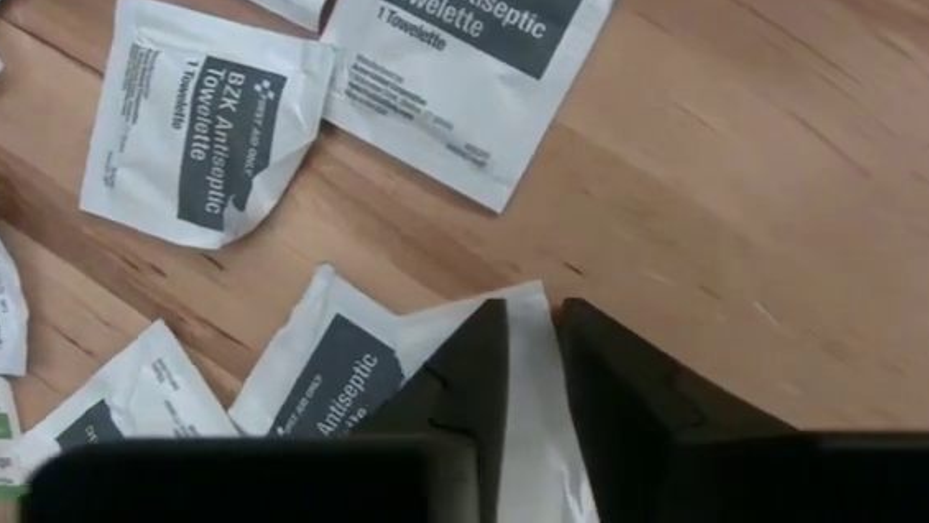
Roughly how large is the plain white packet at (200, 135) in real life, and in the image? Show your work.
True size ≈ 4.9 cm
Endpoints: (174, 241), (229, 22)
Size in the image = √((229 - 174)² + (241 - 22)²) = 226 px
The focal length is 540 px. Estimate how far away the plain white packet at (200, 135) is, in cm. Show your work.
Distance = focal length · true size / size in the image = 540 · 4.9 / 226 = 11.7 cm
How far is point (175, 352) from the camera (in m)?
0.123
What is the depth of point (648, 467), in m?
0.063
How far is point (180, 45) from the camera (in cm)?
11.4
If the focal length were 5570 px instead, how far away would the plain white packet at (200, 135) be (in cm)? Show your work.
Distance = focal length · true size / size in the image = 5570 · 4.9 / 226 = 120.8 cm
